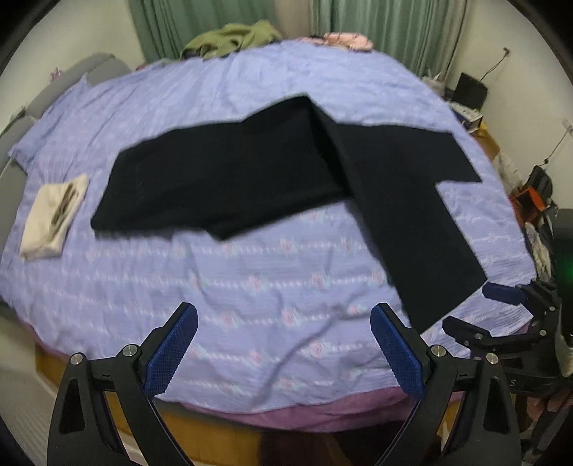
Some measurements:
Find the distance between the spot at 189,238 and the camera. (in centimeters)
Roughly 32.4 centimeters.
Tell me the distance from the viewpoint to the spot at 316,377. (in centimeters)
Estimated at 25.0 centimeters.
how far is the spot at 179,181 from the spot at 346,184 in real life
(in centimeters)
Best guess: 29.6 centimeters.
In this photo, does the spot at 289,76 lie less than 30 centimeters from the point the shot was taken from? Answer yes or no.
no
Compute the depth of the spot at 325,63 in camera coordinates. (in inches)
Looks like 26.5 inches.
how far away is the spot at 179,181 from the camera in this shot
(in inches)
Close to 14.4 inches.
